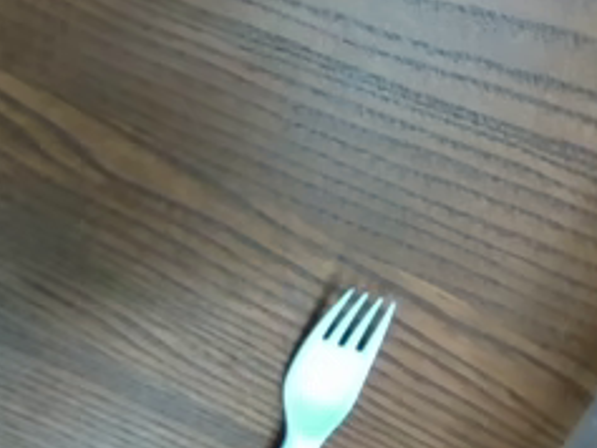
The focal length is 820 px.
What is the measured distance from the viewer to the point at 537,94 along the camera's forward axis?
0.855 ft

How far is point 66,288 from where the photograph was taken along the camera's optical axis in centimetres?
25.4

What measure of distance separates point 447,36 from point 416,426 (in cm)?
13.1

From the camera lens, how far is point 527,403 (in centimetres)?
28.9

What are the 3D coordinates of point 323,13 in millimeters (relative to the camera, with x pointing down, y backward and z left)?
(-61, -245, -7)

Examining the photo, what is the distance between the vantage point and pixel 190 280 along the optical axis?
26.0cm

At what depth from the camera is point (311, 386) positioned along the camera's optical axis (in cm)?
26.8

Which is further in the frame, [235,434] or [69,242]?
[235,434]

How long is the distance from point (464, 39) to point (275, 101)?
60 millimetres

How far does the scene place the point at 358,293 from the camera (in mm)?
269

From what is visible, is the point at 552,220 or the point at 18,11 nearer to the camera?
the point at 18,11

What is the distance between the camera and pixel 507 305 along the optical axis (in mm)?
278

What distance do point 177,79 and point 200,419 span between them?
0.113m

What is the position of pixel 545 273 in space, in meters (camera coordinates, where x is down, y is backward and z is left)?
(0.017, -0.277, -0.081)

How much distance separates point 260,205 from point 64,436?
103 mm

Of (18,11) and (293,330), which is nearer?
(18,11)

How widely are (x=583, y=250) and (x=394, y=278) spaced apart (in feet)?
0.209

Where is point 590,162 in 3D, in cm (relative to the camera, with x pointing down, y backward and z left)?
(-1.9, -26.9, -9.3)

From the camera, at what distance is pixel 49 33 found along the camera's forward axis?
0.769ft

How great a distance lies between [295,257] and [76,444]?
9.8cm

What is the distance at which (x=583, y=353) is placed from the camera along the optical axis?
0.942 ft
